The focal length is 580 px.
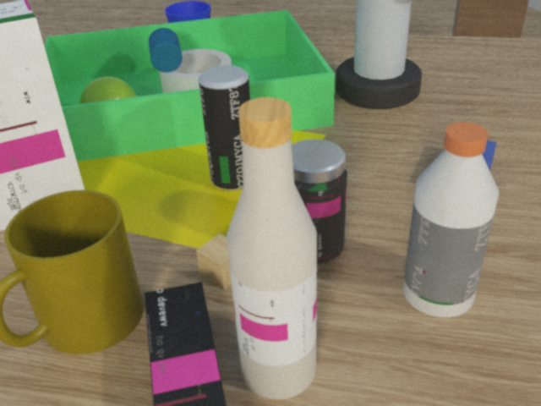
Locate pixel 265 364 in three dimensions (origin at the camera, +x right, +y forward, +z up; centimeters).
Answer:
(-0.4, 42.3, -11.7)

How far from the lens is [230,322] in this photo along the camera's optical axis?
1.674ft

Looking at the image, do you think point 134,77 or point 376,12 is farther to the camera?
point 134,77

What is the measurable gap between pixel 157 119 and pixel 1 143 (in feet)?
0.66

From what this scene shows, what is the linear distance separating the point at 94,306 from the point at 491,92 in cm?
64.4

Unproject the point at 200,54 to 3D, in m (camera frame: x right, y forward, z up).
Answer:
(-0.105, 0.880, 0.224)

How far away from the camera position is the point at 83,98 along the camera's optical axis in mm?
743

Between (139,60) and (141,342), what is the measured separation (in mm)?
572

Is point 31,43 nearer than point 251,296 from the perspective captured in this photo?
No

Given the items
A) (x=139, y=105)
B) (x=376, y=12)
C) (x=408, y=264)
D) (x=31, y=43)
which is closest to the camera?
(x=408, y=264)

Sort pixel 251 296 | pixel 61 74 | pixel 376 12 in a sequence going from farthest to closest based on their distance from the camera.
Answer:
pixel 61 74, pixel 376 12, pixel 251 296

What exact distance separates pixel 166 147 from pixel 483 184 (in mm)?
435

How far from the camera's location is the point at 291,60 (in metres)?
0.95

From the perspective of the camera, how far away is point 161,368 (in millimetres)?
428

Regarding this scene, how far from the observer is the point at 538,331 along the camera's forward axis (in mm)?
488

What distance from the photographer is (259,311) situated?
39.1 cm

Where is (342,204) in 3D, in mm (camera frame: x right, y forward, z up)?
(66, 533, -1)

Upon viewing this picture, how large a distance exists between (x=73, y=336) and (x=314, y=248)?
226mm

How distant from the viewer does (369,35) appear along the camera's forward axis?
78.3 centimetres

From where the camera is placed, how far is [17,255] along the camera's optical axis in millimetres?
433

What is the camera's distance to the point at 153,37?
820 millimetres

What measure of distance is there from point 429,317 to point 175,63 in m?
0.51
